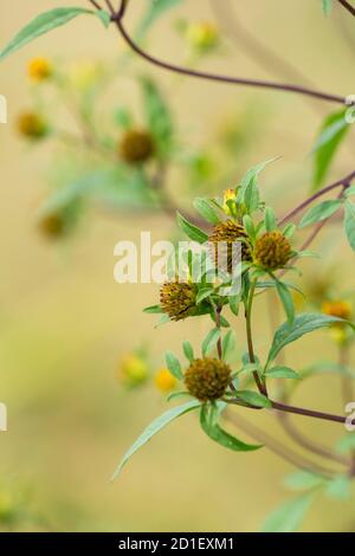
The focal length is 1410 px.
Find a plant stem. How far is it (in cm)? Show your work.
Position in the image: (251, 338)
Edges: (252, 282), (260, 393)
Apparent span = √((260 − 252)² + (393 − 282)²) = 111 px
Real span ≈ 3.0 cm
Depth = focal length × real span / apparent span = 1410 × 3.0 / 111 = 38.1 cm
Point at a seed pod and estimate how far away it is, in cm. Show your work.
Position in the image: (228, 245)
Edges: (228, 271), (230, 220)
Apparent span = √((230 − 228)² + (271 − 220)²) = 51 px
Real span ≈ 1.4 cm
Depth = focal length × real span / apparent span = 1410 × 1.4 / 51 = 38.7 cm
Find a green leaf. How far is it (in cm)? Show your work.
Position in the image: (155, 430)
Edges: (111, 479), (195, 400)
Apparent span = √((195 − 111)² + (479 − 400)²) = 115 px
Real span ≈ 3.2 cm
Depth = focal length × real span / apparent span = 1410 × 3.2 / 115 = 39.2 cm
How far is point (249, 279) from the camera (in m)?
0.38
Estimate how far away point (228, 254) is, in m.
0.38
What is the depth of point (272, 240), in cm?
37.6
